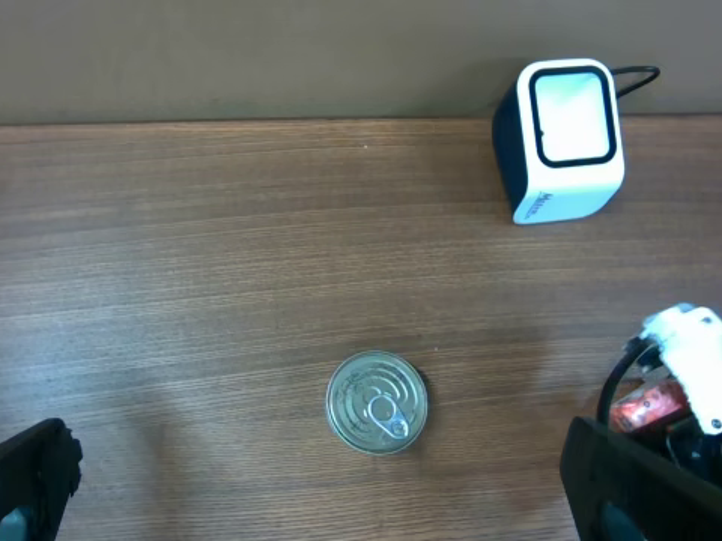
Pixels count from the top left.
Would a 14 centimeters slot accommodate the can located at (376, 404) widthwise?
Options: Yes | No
Yes
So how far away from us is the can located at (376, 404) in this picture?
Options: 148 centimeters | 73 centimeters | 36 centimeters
36 centimeters
